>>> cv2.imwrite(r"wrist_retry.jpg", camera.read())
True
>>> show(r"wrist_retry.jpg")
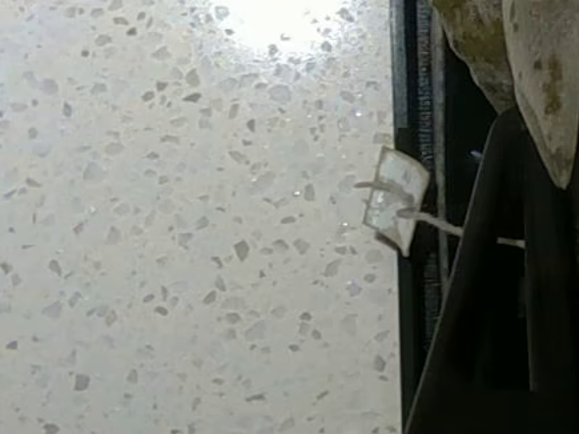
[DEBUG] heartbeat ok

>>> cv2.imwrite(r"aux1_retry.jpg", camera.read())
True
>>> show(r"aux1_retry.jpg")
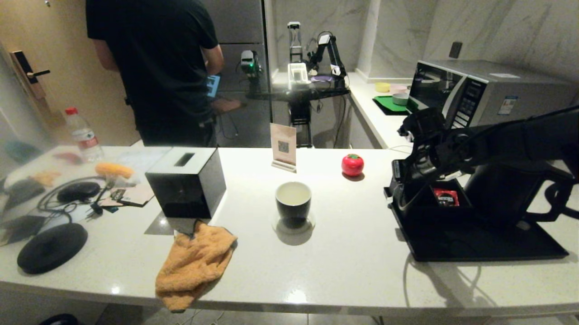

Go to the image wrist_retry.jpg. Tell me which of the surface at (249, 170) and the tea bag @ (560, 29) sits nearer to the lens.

tea bag @ (560, 29)

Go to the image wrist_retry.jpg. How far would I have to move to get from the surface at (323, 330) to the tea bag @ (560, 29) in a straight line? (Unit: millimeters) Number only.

127

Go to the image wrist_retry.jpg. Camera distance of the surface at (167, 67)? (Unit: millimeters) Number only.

228

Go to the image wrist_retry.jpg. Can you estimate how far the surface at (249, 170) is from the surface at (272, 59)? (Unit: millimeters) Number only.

29

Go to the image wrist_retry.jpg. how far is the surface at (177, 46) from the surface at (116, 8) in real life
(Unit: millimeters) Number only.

18

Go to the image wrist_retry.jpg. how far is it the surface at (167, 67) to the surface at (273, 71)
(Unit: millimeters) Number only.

27

